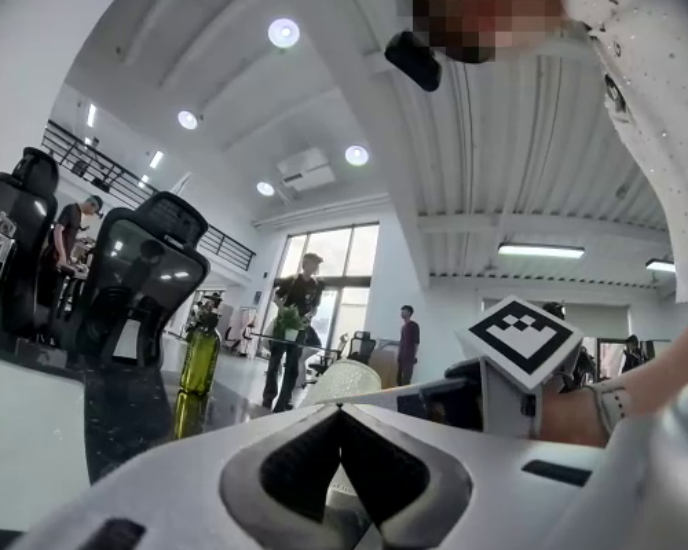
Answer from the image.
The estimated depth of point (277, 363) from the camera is 2.04 m.
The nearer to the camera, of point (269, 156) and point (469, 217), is point (469, 217).
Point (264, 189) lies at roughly 5.54 m from the camera.
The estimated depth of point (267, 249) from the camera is 6.49 m.
